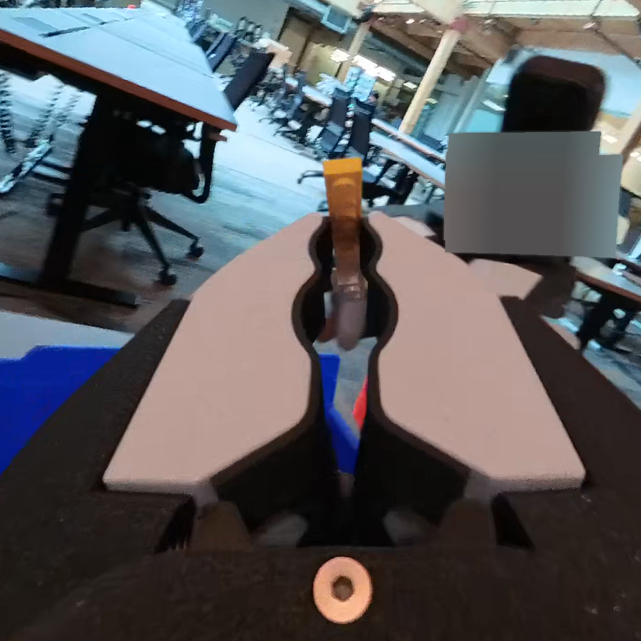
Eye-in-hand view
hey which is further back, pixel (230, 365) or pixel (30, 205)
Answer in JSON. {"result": "pixel (30, 205)"}
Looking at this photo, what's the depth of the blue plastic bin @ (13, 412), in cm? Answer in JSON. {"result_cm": 33}
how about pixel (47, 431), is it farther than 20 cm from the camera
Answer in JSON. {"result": false}
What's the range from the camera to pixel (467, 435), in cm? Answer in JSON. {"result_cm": 7}
